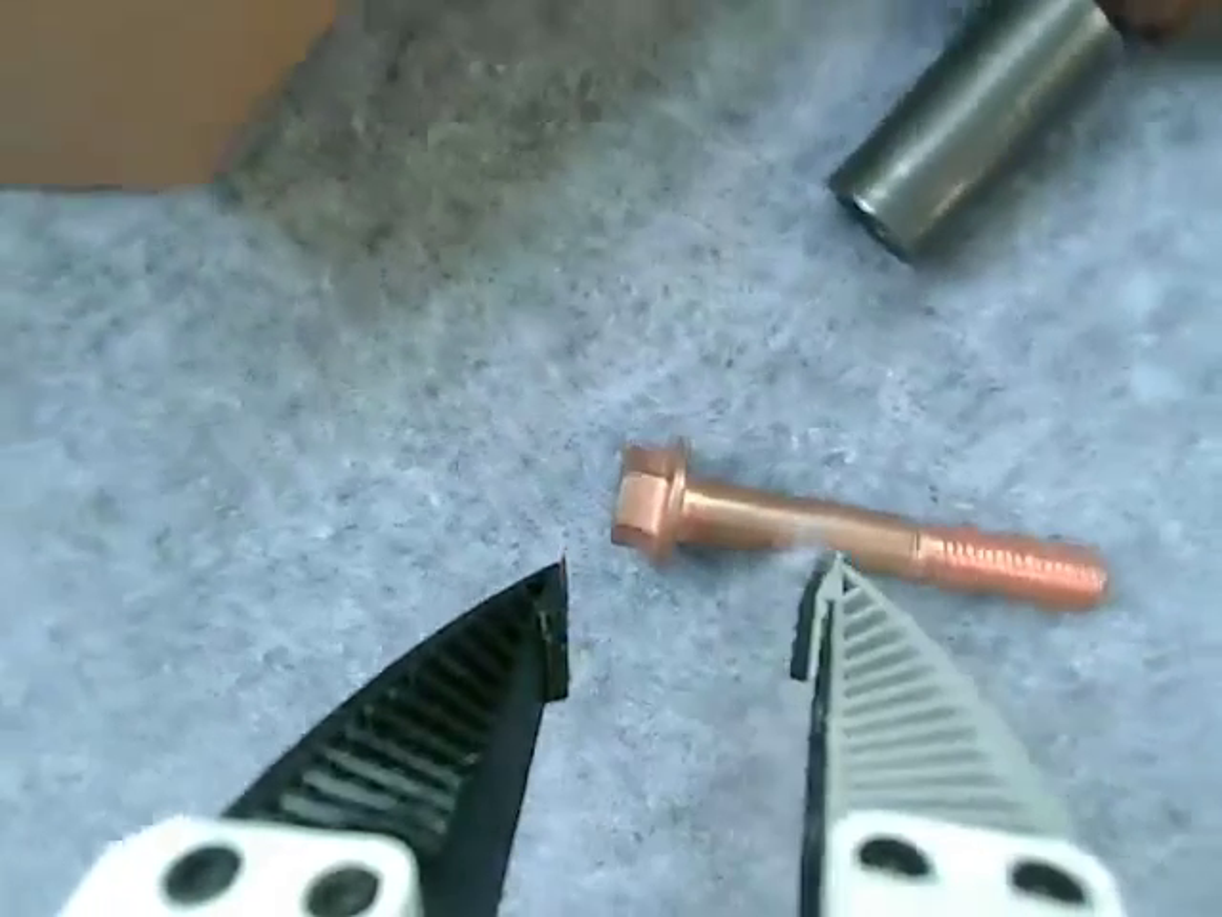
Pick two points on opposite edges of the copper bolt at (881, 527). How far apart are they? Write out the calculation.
Actual size ≈ 7.3 cm
Edges: (620, 494), (1099, 556)
Size in pixels = √((1099 − 620)² + (556 − 494)²) = 483 px
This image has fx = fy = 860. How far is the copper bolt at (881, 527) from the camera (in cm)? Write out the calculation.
Distance = focal length × actual size / size in pixels = 860 × 7.3 / 483 = 13.0 cm
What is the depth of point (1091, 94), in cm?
11.5
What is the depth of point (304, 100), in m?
0.127
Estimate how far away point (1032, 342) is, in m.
0.124
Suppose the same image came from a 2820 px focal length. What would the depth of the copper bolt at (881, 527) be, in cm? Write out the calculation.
Distance = focal length × actual size / size in pixels = 2820 × 7.3 / 483 = 42.6 cm
